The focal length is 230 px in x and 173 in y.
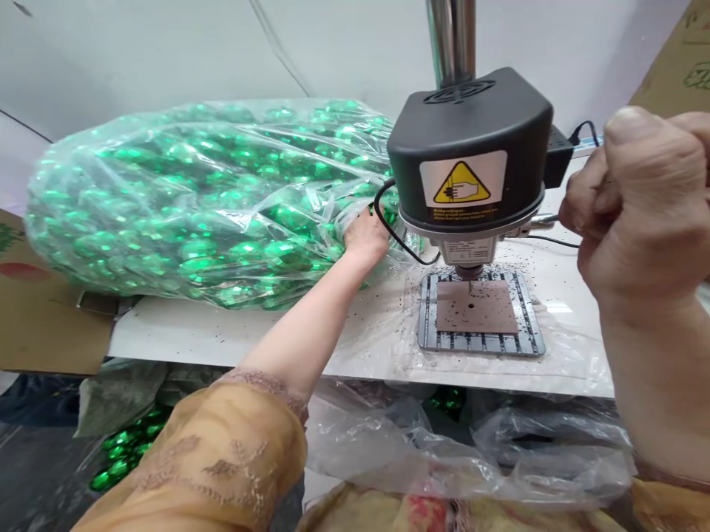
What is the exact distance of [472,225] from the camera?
4.89 inches

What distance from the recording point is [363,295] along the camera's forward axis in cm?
47.4

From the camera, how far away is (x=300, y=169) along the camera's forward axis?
18.30 inches

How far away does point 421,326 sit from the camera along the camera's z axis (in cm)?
36.1

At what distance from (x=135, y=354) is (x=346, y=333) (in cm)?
53.2

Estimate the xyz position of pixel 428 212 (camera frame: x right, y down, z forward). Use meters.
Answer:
(0.044, -0.042, 0.132)

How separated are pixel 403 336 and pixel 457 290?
0.136 m

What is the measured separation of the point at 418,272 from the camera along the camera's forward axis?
0.451 meters

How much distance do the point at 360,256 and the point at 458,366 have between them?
0.253 meters

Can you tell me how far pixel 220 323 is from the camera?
1.955 ft

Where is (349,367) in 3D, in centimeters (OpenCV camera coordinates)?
(-0.8, 22.0, 38.2)

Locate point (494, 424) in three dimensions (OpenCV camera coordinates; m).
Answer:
(0.203, 0.307, 0.310)

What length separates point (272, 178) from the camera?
1.395ft

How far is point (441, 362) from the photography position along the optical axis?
1.075 feet

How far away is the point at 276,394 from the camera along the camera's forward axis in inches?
8.69
